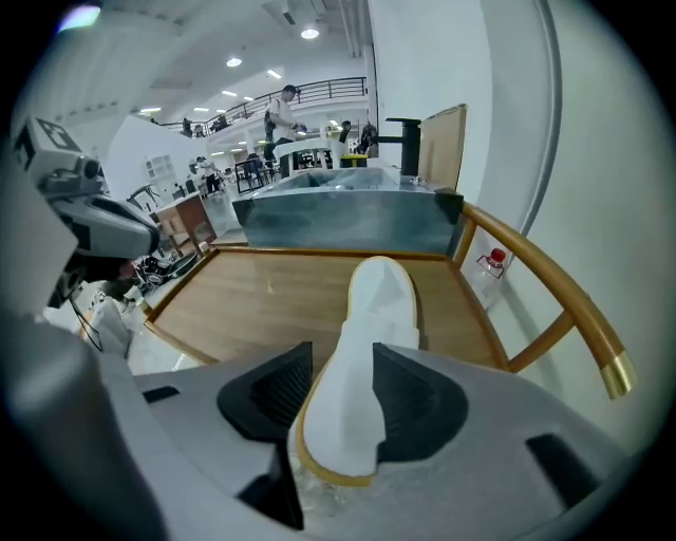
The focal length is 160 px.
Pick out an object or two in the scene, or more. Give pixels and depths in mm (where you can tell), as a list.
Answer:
- slipper [380, 297]
- platform [255, 297]: 284 mm

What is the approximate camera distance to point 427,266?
0.328 meters

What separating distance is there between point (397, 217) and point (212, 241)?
95.49 inches

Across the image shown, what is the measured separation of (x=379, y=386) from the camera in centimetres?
9.6

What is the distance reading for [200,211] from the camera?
5.587 ft

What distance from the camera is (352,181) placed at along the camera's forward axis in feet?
2.289

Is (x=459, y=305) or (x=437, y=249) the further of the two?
(x=437, y=249)

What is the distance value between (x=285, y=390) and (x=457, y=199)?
1.261 feet

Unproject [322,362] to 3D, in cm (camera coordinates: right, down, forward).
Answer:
(-2.2, 12.6, 18.1)

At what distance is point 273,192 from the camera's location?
0.342 metres

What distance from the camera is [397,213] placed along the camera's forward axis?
12.01 inches

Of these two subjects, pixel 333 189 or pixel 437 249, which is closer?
pixel 333 189

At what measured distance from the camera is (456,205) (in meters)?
0.269

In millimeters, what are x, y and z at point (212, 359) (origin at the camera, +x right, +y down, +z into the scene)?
(-186, 140, 174)

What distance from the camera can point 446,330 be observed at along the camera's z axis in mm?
203

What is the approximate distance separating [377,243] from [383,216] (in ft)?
0.220

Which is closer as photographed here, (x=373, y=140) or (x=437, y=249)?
(x=437, y=249)

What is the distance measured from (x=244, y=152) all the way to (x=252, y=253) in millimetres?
7153
